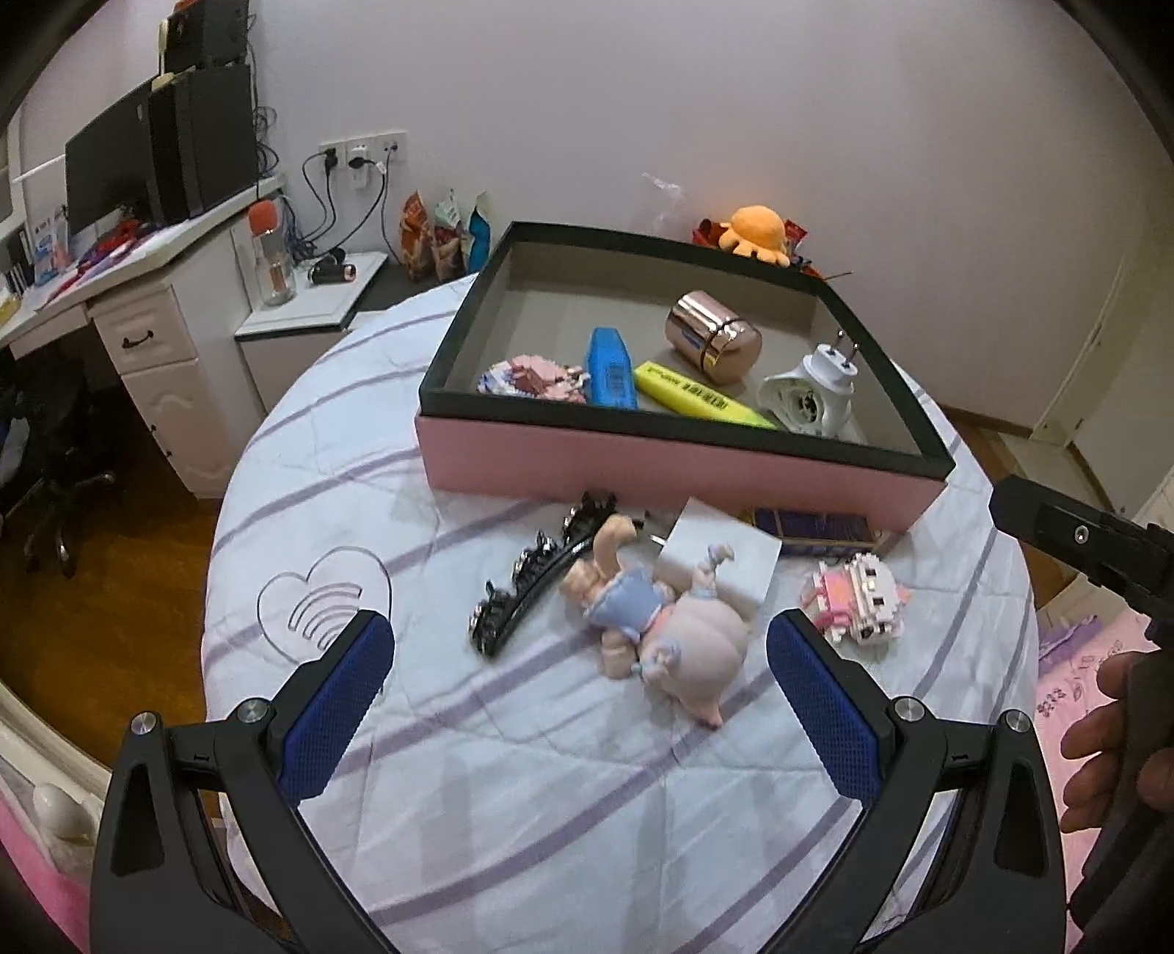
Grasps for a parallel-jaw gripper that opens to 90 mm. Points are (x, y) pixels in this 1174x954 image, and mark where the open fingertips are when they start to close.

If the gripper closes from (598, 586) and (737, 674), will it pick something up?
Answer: No

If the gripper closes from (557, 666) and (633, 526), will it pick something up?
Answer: Yes

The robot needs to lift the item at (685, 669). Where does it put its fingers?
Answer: [[624, 729], [686, 544]]

